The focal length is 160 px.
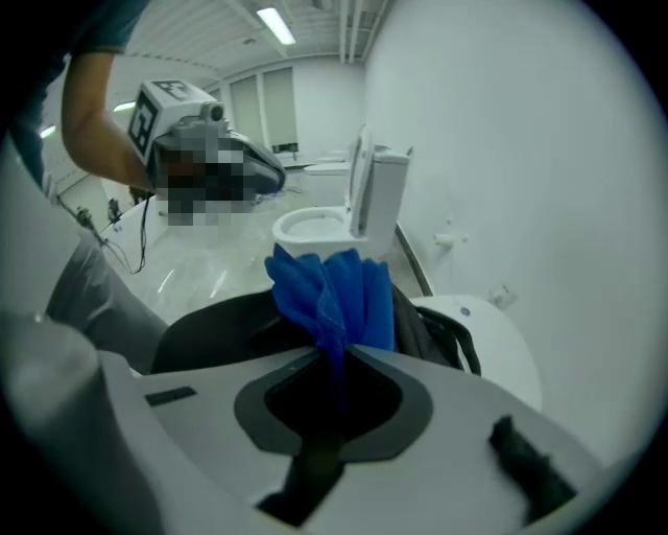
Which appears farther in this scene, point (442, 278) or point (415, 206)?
point (415, 206)

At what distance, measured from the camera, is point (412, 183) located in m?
1.03

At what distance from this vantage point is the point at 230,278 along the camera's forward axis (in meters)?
1.08

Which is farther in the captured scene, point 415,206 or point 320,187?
point 320,187

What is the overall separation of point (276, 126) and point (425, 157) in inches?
172.20

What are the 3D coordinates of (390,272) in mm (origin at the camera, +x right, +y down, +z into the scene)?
(387, 23, 1097)

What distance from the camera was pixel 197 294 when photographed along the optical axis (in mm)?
968

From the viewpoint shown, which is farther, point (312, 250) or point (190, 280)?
point (190, 280)

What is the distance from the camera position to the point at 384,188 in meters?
0.50

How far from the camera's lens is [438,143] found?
0.64 metres

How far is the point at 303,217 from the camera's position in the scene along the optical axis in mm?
915

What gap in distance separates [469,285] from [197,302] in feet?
5.31

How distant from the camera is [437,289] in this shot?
774mm

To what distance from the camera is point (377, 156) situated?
42.6 centimetres

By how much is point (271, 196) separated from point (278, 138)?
8.661 ft

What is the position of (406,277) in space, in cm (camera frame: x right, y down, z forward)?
(48.7, 5.9, 104.7)

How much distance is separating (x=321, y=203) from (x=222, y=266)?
3.591 feet

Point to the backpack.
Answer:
(208,324)
